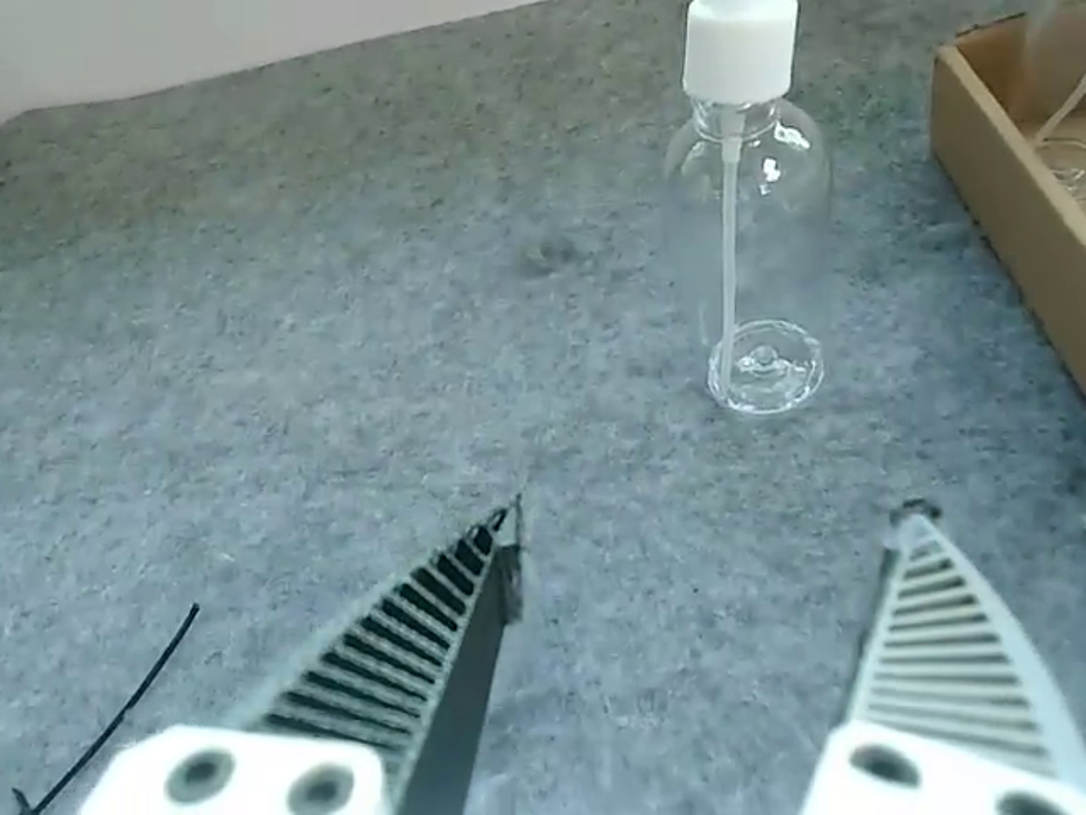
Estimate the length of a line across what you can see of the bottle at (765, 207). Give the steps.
Physical span ≈ 3.9 cm
Endpoints: (666, 207), (828, 207)
Span in the image = 828 − 666 = 162 px
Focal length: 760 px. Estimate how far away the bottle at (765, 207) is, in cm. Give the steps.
Depth = focal length × physical span ÷ span in the image = 760 × 3.9 ÷ 162 = 18.3 cm
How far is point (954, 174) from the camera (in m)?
0.268
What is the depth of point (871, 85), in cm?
31.1
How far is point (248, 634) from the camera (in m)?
0.249
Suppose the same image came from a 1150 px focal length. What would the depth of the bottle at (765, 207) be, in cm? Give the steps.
Depth = focal length × physical span ÷ span in the image = 1150 × 3.9 ÷ 162 = 27.7 cm
